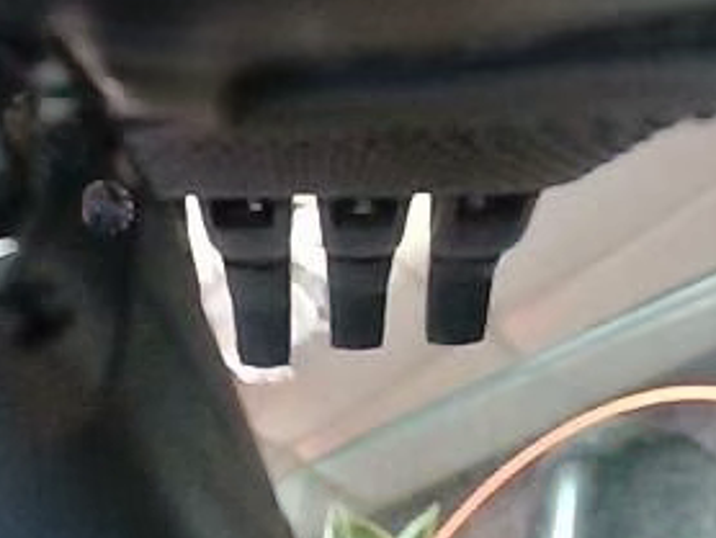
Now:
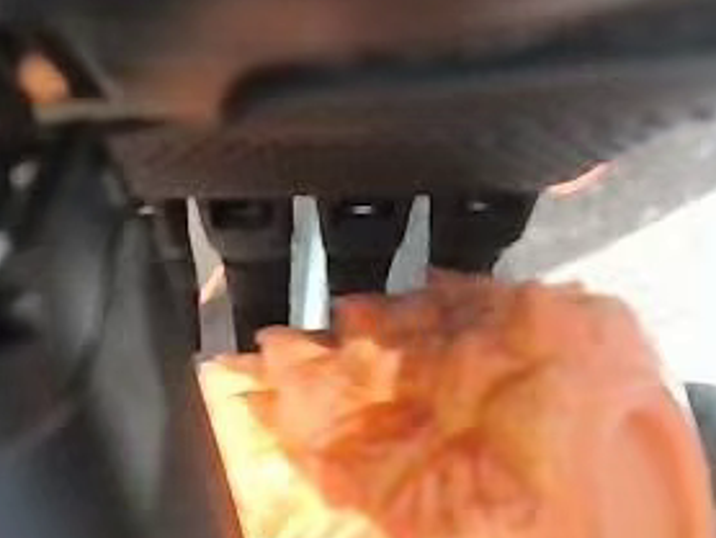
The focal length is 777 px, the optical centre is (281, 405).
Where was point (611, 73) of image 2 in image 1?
on the gripper
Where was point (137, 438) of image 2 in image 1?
moved
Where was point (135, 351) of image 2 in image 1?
moved
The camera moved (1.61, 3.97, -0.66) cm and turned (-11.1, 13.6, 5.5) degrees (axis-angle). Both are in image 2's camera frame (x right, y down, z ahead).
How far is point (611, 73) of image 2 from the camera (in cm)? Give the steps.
Match in image 1: it moves with the camera, so can't triangulate
Depth ≈ 5.2 cm
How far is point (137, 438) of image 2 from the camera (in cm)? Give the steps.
Match in image 1: it moved, so can't triangulate
Depth ≈ 6.2 cm
